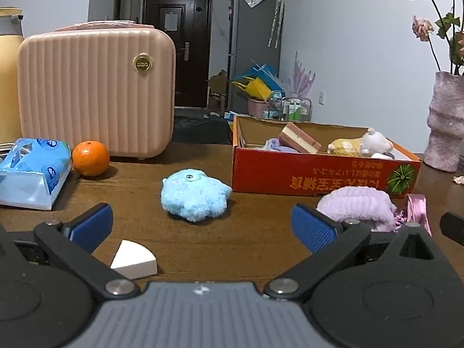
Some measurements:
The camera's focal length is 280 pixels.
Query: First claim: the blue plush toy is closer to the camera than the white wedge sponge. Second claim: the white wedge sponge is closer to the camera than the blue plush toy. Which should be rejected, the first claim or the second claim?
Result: the first claim
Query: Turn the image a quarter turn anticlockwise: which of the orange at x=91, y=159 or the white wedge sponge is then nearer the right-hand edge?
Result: the white wedge sponge
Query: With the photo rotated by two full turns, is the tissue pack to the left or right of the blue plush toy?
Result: left
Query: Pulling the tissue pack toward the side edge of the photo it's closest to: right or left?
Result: left
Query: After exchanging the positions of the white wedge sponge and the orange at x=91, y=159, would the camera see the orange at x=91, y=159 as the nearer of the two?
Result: yes
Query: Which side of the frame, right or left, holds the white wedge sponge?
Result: left
